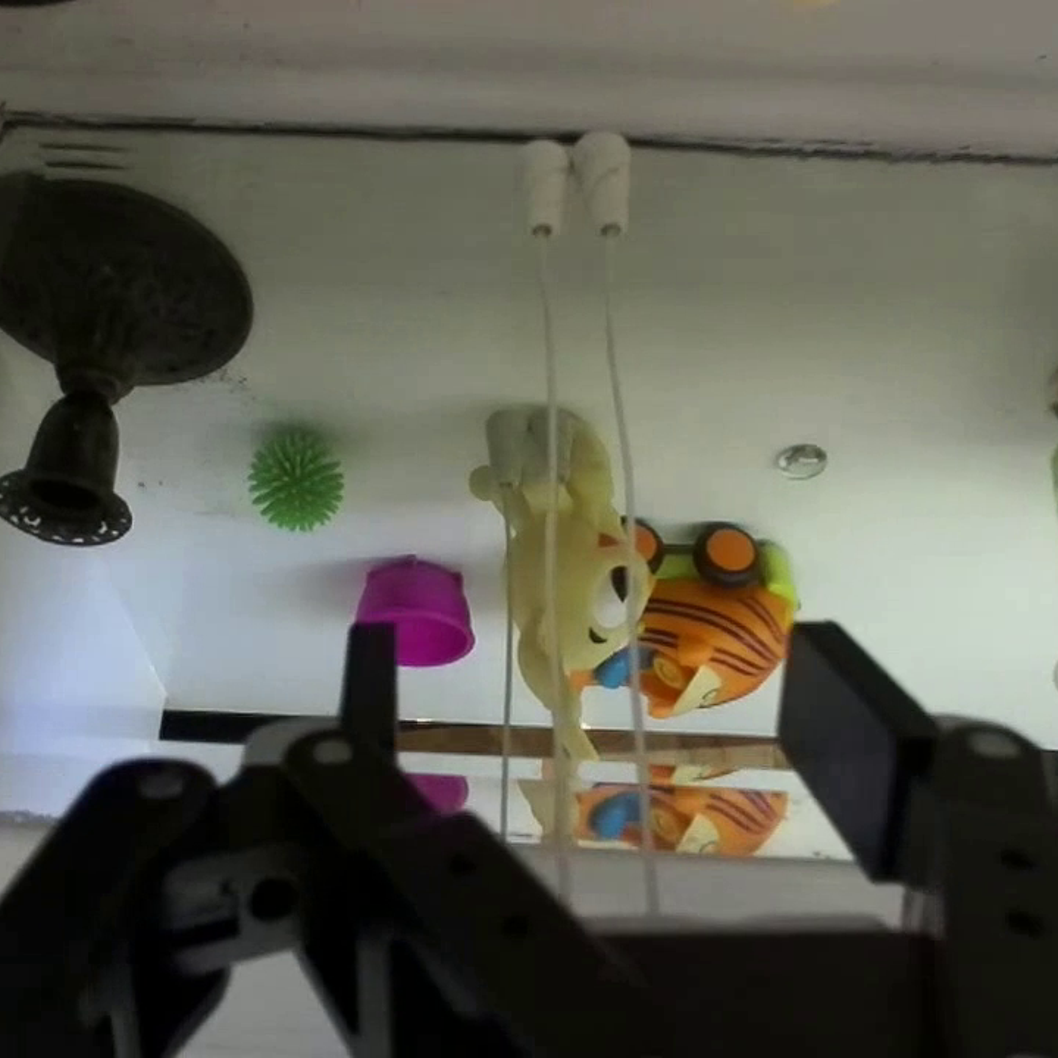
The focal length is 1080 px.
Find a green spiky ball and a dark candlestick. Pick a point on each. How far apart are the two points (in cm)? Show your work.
Green spiky ball: pixel (294, 478), depth: about 41.5 cm
Dark candlestick: pixel (130, 279), depth: about 33.8 cm
Gap in the image plane: about 7.3 cm
Depth gap = 41.5 - 33.8 = 7.7 cm
Distance = sqrt(gap in the image plane^2 + depth gap^2) = sqrt(7.3^2 + 7.7^2) = 10.6 cm
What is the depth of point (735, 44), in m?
0.27
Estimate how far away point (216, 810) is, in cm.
11.7
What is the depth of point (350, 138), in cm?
29.9
